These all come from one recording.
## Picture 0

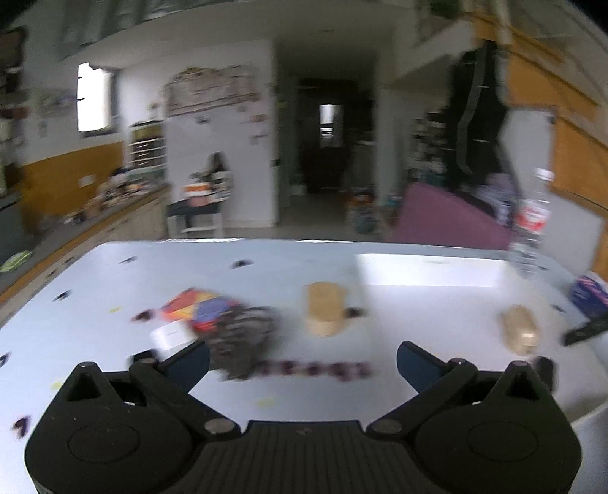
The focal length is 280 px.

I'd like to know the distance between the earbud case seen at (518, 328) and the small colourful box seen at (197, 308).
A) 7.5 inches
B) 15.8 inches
B
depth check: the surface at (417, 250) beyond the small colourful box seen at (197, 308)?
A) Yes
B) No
A
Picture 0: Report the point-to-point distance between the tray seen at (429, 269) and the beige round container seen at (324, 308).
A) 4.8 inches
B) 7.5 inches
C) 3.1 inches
B
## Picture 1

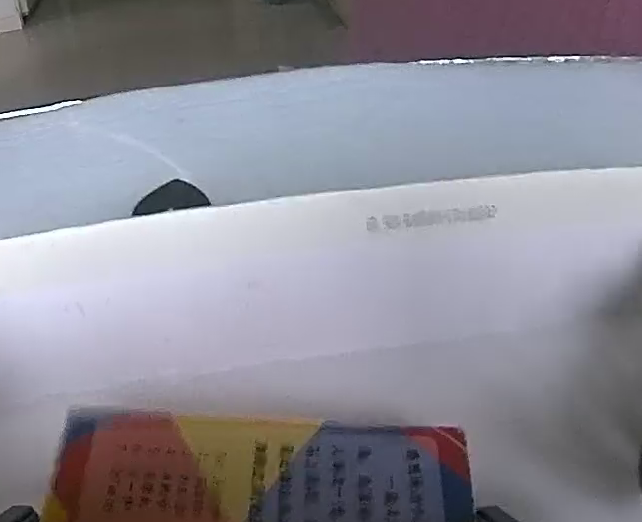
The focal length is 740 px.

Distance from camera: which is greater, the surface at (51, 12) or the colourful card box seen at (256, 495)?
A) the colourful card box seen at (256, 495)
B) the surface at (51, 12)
B
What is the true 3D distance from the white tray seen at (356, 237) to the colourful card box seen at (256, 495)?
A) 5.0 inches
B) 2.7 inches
B
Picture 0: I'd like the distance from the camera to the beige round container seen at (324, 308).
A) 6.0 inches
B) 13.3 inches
B
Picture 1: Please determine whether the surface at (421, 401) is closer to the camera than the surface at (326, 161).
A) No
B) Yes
B
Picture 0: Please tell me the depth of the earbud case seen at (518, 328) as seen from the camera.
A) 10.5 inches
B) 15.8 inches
A
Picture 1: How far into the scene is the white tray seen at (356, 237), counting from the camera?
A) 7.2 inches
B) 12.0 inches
A
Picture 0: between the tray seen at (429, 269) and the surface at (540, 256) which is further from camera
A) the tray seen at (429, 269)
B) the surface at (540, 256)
B
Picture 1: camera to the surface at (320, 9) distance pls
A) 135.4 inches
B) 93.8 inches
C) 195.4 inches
B
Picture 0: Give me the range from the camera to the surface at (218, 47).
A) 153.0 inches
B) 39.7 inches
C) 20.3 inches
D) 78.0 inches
D
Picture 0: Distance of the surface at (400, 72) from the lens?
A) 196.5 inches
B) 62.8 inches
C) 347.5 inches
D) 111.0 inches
B
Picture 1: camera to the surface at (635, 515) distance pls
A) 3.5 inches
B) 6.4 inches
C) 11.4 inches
B
